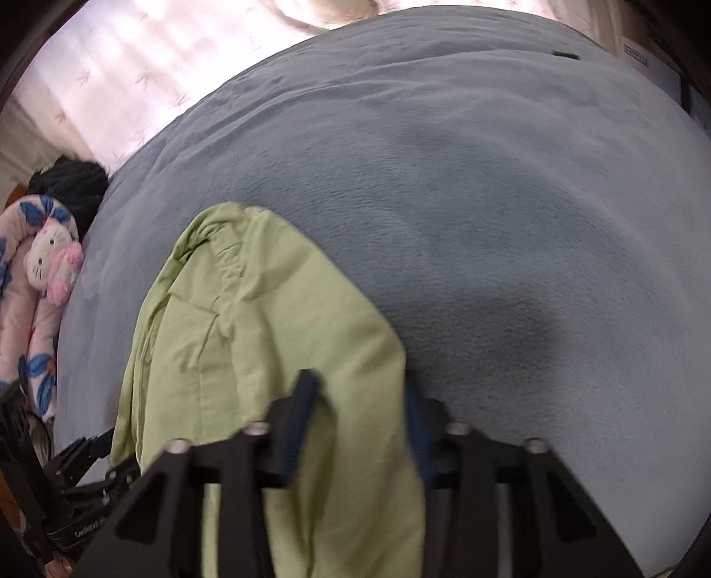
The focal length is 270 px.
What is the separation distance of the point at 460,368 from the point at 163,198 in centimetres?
36.2

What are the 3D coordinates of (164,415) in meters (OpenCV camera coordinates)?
(-0.091, 0.052, 0.098)

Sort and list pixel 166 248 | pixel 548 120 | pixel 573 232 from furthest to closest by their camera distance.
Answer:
pixel 166 248 → pixel 548 120 → pixel 573 232

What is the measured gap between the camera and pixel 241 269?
0.134 meters

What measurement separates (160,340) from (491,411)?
0.171 meters

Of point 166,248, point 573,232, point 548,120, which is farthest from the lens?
point 166,248

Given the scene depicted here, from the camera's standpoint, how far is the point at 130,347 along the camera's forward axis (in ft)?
0.624

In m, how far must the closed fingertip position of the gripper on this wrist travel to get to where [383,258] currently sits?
0.062

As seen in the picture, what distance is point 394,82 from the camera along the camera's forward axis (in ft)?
0.631

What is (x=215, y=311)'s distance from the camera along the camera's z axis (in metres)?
0.126

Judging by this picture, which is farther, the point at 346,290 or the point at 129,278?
the point at 129,278

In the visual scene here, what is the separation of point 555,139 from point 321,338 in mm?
197

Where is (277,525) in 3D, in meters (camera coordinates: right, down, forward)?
(-0.029, 0.082, 0.074)

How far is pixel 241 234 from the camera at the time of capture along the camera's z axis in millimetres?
146

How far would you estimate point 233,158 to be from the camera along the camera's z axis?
0.218 metres

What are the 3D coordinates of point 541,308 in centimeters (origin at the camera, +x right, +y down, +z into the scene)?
(8.3, 0.1, 10.2)

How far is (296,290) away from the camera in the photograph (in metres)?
0.125

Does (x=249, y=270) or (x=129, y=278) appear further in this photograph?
(x=129, y=278)

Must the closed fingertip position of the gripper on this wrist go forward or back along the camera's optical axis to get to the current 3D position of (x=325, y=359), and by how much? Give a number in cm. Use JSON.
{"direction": "back", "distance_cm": 2.1}

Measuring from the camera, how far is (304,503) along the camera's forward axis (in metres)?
0.080

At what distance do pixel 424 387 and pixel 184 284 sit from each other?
14.4 centimetres

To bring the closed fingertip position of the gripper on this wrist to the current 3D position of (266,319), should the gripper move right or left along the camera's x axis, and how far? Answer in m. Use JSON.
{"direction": "left", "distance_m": 0.043}

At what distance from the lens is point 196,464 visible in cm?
6.0

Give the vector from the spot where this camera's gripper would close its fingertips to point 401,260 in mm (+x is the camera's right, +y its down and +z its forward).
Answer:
(22, -59, 3)

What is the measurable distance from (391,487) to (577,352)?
97 mm

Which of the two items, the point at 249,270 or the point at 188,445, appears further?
the point at 249,270
